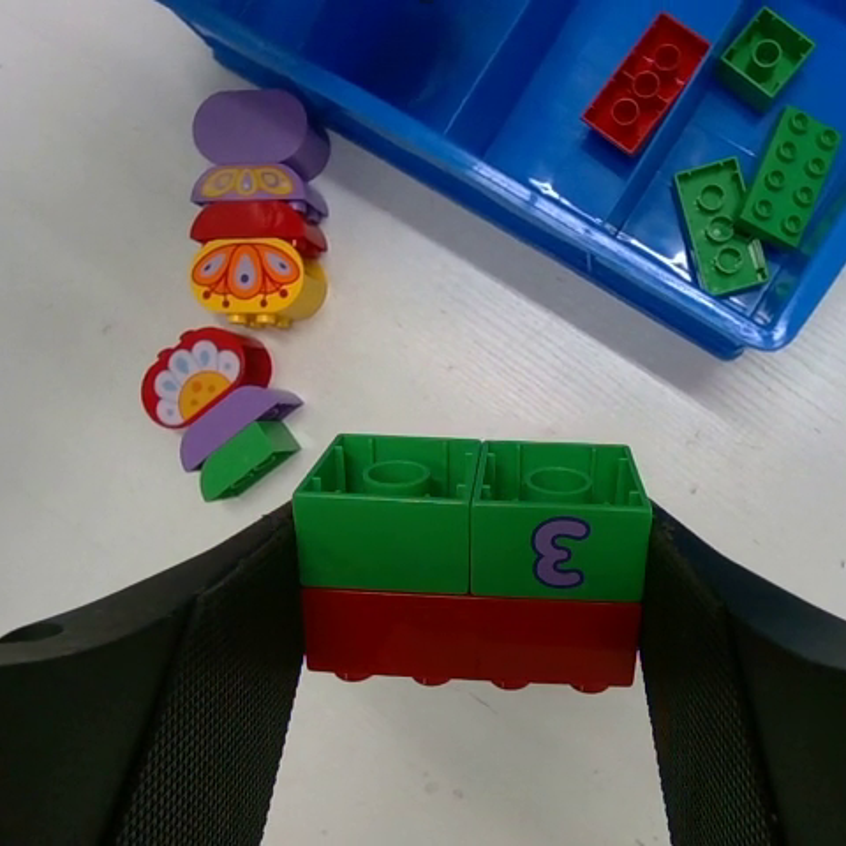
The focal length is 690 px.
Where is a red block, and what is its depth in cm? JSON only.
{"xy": [430, 638], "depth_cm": 12.9}
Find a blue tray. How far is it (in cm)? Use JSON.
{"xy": [545, 175], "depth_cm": 36.0}
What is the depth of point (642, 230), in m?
0.354
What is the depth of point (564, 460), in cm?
14.7
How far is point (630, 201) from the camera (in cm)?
34.1
